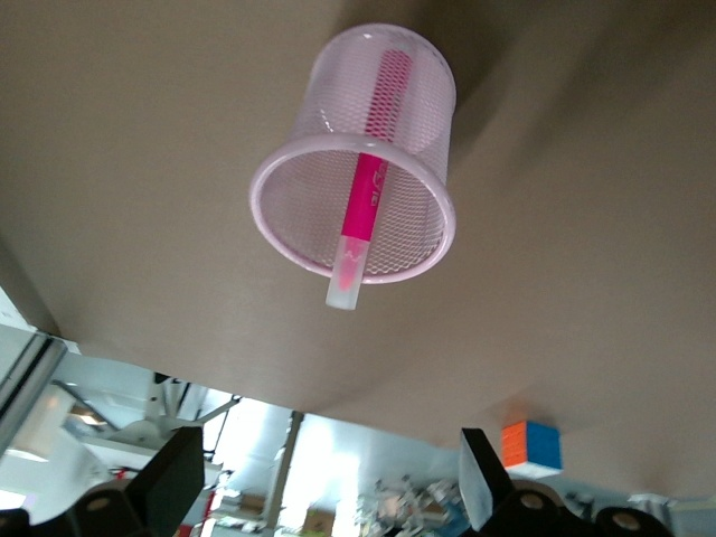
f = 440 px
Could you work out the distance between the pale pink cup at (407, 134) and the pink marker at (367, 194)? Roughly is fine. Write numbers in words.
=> Five centimetres.
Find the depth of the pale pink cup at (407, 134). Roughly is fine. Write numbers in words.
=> Sixteen centimetres.
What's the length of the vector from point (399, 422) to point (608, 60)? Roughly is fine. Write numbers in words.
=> Sixty-one centimetres.
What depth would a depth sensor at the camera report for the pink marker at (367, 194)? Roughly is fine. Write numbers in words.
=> Twenty-one centimetres.
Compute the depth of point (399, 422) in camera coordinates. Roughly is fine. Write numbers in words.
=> Seventy-one centimetres.
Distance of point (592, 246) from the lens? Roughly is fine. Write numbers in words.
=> Thirty-one centimetres.
